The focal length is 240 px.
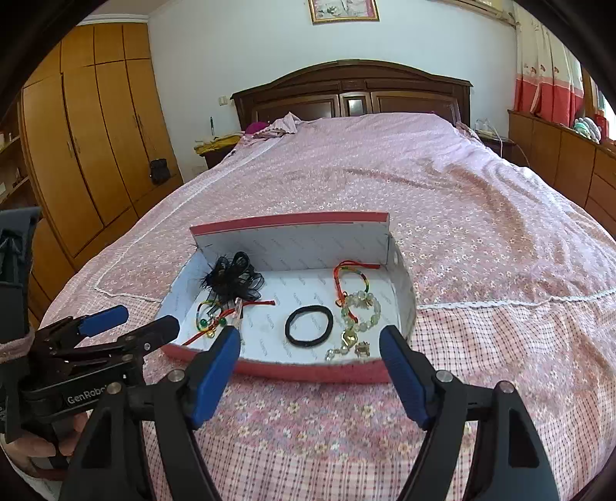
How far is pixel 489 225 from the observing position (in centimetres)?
32.8

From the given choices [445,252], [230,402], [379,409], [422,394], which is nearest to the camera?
[422,394]

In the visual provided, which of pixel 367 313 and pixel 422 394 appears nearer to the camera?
pixel 422 394

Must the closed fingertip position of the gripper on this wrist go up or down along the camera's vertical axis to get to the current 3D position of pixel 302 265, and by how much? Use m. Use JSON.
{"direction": "up", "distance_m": 0.039}

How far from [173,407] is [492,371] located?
0.240m

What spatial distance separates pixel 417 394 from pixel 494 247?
0.339 m

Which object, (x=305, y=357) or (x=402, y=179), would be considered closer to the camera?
(x=305, y=357)

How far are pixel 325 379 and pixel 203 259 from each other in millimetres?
255

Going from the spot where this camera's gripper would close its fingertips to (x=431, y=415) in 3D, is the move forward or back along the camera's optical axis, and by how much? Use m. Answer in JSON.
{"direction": "back", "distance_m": 0.073}

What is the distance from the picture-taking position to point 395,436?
0.470 ft

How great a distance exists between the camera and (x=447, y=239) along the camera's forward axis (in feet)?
1.069

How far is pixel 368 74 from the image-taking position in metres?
1.371

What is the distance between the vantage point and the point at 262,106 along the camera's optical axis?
1.645m

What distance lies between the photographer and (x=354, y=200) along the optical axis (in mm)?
485

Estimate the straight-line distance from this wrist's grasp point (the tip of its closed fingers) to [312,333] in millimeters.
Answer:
119

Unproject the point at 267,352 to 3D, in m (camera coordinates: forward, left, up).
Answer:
(0.234, 0.043, -0.088)

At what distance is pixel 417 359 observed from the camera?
7.9 centimetres

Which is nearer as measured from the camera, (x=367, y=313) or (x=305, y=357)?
(x=305, y=357)

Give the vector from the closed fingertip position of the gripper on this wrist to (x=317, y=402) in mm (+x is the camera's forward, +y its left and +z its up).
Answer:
(59, -7, -84)

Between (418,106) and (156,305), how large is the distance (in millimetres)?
2017

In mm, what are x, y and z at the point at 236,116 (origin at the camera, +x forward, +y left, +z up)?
(1790, 666, 1387)

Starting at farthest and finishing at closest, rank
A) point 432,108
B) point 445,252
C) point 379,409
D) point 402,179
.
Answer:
point 432,108 > point 402,179 > point 445,252 > point 379,409

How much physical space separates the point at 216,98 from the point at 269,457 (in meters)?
2.449

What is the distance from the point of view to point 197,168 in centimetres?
219.9

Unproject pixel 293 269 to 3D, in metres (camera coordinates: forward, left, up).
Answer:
(0.333, 0.021, -0.003)

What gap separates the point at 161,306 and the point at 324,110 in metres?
1.871

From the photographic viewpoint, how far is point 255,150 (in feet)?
4.020
